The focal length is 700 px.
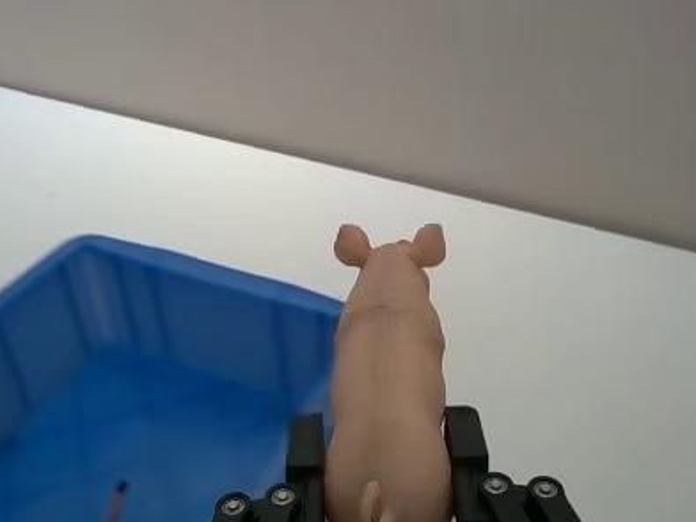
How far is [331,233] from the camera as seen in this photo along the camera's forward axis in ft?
1.673

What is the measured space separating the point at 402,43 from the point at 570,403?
0.941 ft

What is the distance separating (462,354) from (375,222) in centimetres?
14.6

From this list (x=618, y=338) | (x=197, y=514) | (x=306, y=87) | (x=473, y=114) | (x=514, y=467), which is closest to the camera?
(x=197, y=514)

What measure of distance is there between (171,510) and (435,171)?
13.43 inches

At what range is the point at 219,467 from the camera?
343 mm

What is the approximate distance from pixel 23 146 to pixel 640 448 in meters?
0.530

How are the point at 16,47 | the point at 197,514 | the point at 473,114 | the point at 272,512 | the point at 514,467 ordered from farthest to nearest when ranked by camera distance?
1. the point at 16,47
2. the point at 473,114
3. the point at 514,467
4. the point at 197,514
5. the point at 272,512

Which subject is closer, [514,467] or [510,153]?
[514,467]

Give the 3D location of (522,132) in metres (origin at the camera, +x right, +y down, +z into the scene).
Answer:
(0.130, -0.096, 0.515)

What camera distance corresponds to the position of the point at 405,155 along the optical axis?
0.567m

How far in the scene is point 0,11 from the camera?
0.655m

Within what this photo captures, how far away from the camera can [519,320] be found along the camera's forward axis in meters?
0.437

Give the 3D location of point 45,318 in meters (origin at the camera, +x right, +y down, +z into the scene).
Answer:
(-0.155, 0.029, 0.361)

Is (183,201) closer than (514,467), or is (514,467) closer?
(514,467)

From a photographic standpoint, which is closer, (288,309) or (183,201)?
(288,309)

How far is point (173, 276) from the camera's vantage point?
36.2 centimetres

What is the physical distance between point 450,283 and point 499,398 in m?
0.103

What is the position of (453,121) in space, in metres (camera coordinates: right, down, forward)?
(0.081, -0.107, 0.533)

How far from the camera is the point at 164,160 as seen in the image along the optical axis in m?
0.589

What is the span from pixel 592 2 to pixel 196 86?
1.098 feet

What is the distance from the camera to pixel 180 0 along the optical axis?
0.571m

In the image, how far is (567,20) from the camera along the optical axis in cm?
45.9
